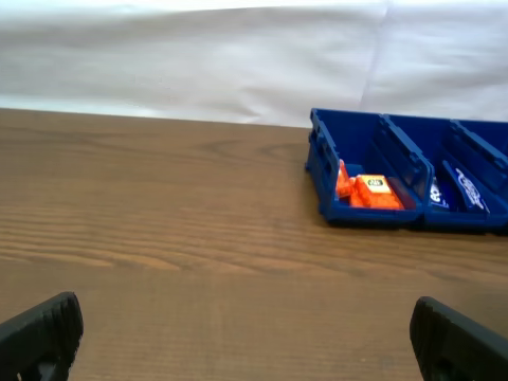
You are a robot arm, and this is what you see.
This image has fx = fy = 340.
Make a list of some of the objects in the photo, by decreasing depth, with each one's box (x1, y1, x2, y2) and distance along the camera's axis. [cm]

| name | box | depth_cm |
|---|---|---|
| orange snack package | [335, 160, 353, 198] | 40.6 |
| orange snack package | [349, 177, 368, 207] | 39.9 |
| blue snack package | [430, 177, 450, 212] | 39.9 |
| orange snack package | [350, 175, 404, 210] | 39.1 |
| blue snack package | [442, 160, 490, 214] | 37.6 |

